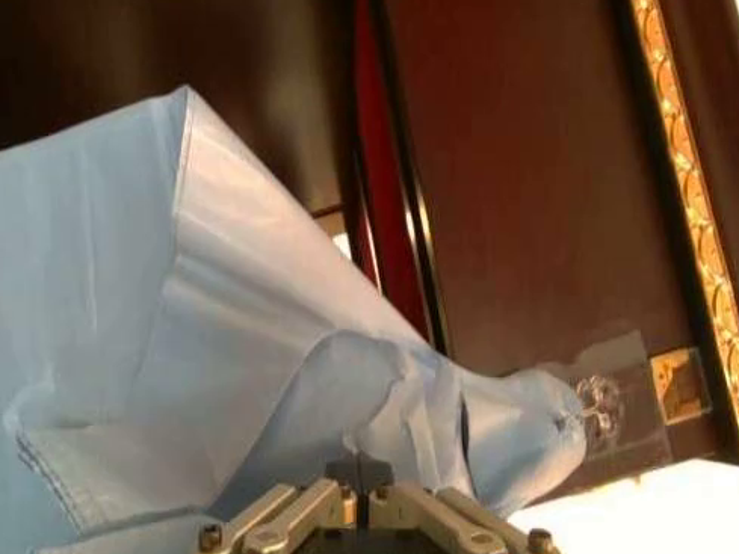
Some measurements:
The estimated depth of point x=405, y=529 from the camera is 15 cm.
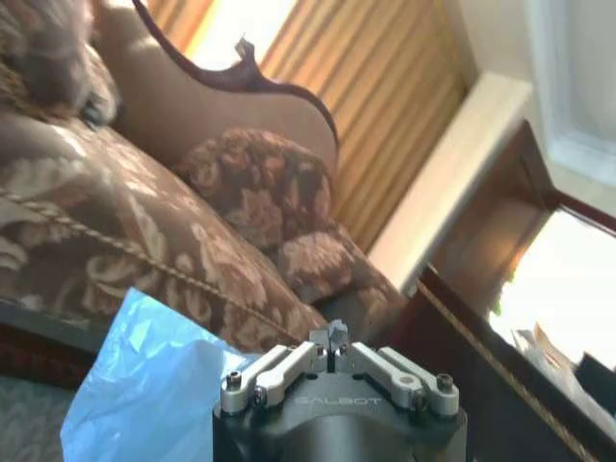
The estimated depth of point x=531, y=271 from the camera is 268 cm.
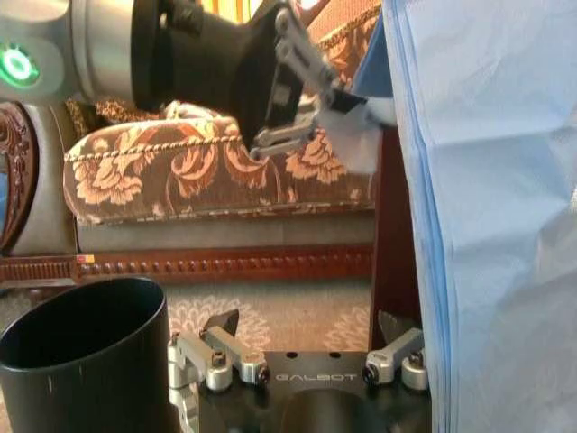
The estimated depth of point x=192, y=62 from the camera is 20 cm.
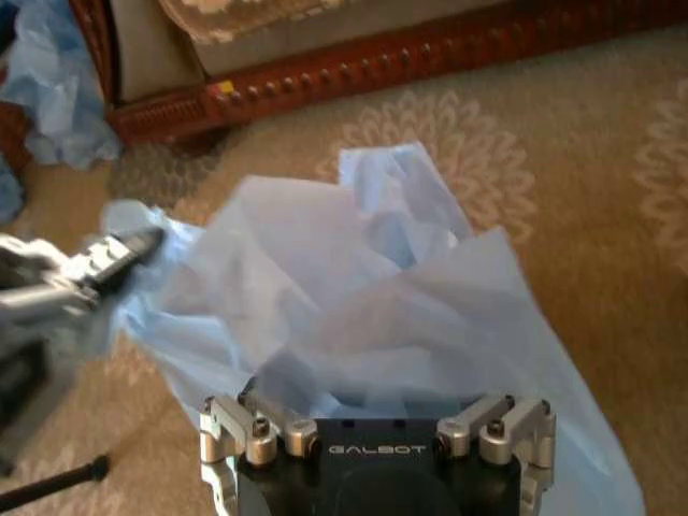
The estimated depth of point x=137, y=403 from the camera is 66 cm.
